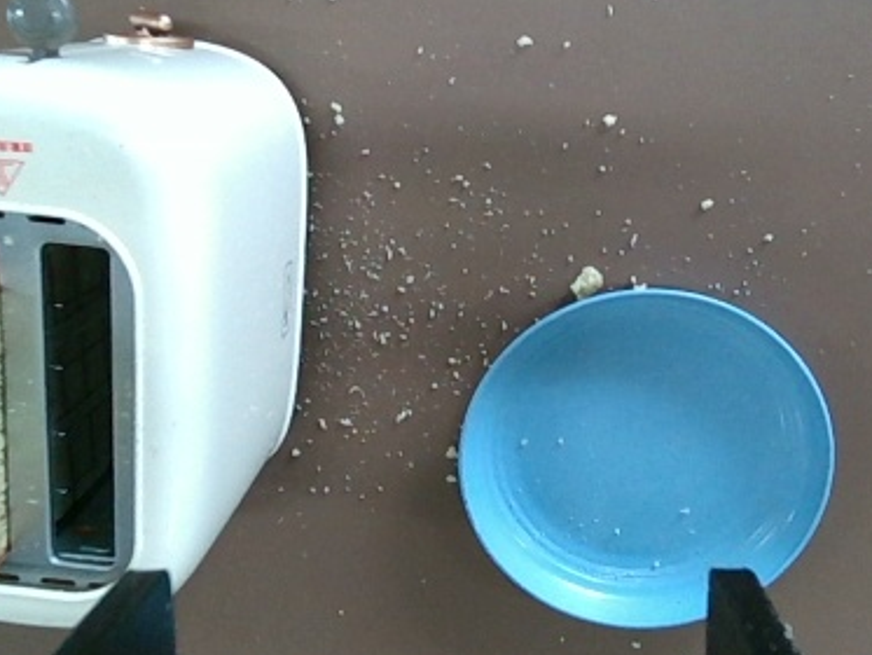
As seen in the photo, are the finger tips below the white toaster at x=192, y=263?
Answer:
yes
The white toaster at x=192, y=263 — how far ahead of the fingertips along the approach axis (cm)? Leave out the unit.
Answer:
16.3
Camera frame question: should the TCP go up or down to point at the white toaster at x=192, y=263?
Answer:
up
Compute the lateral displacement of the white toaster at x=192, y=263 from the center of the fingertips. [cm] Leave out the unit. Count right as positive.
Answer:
-10.0
